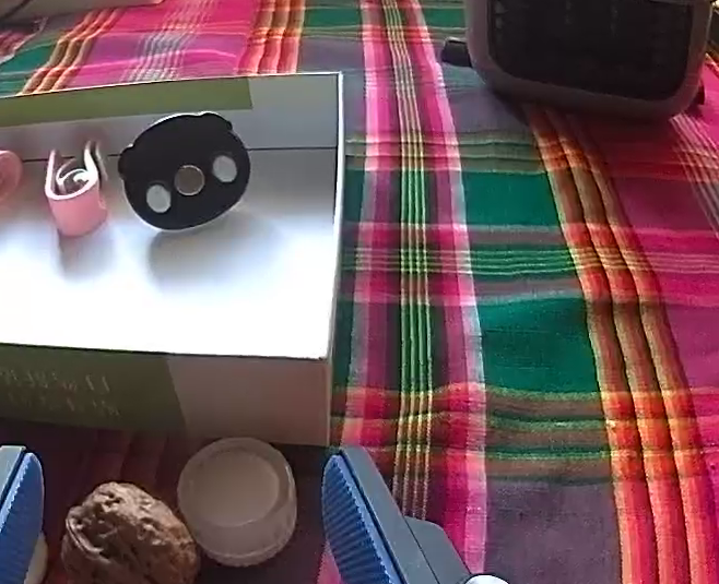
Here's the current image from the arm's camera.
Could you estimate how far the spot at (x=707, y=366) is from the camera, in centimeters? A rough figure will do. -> 19 cm.
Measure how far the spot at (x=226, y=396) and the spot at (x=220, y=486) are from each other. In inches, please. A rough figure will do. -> 1 in.
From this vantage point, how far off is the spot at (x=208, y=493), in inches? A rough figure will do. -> 6 in.
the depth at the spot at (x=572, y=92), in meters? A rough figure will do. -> 0.29 m.
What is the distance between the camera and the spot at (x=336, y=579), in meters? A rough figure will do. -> 0.15 m.
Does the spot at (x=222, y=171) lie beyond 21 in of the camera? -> No.
